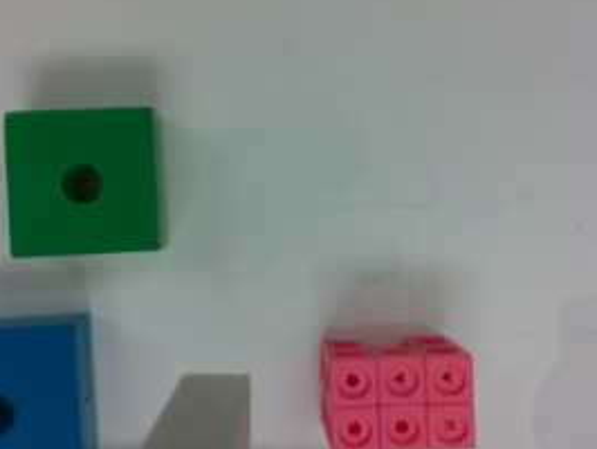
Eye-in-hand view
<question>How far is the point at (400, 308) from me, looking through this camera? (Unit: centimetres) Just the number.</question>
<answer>32.2</answer>
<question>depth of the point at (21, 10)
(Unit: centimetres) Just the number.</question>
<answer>30.5</answer>
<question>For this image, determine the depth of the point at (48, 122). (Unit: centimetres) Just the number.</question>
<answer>28.1</answer>
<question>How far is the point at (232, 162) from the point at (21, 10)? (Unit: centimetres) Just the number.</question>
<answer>11.5</answer>
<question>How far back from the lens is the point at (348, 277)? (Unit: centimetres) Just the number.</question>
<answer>32.0</answer>
